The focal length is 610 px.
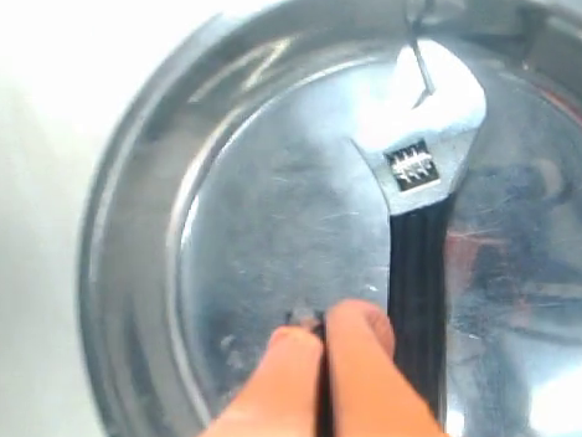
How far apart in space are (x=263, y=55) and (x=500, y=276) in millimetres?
123

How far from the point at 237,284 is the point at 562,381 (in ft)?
0.429

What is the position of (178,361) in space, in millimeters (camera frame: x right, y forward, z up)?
(-48, 267, -60)

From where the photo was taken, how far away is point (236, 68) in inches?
9.36

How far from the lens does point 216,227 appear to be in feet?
0.861

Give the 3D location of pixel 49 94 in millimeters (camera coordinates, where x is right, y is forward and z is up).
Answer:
(-112, 290, 57)

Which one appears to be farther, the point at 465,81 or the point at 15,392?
the point at 15,392

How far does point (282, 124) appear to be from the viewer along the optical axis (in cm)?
25.0

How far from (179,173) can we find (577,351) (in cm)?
16.9

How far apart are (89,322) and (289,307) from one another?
3.08 inches

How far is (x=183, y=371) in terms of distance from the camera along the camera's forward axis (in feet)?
0.875

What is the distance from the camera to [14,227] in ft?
0.986

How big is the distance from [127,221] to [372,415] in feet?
0.629

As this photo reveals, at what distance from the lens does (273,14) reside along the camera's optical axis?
21.8cm

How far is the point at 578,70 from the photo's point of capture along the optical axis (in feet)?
0.652

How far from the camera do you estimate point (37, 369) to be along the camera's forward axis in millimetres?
299

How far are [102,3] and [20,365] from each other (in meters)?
0.173

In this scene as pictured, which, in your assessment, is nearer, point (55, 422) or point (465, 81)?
point (465, 81)

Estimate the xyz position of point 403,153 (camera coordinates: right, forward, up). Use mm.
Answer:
(43, 230, 25)

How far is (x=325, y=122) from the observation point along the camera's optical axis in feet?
0.799
